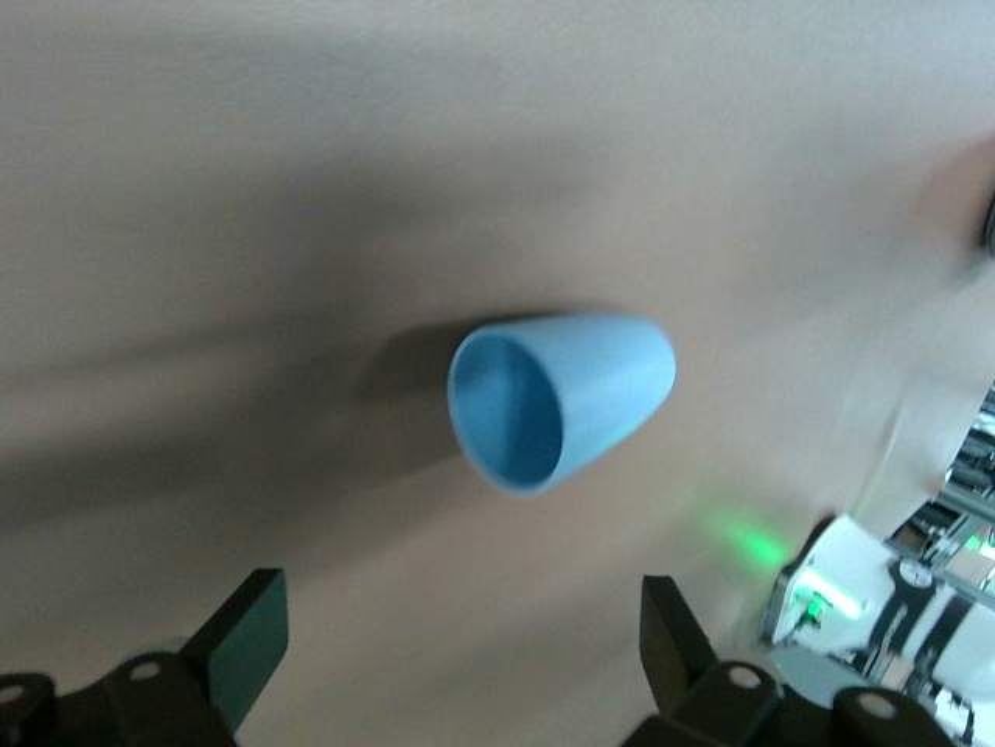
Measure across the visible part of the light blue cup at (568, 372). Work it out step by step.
Real size ~ 11.7 cm
Endpoints: (460, 443), (650, 320)
Size in pixels = sqrt((650 - 460)**2 + (443 - 320)**2) = 226 px
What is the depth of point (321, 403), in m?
0.252
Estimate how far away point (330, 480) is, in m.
0.271
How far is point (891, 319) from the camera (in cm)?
67.9
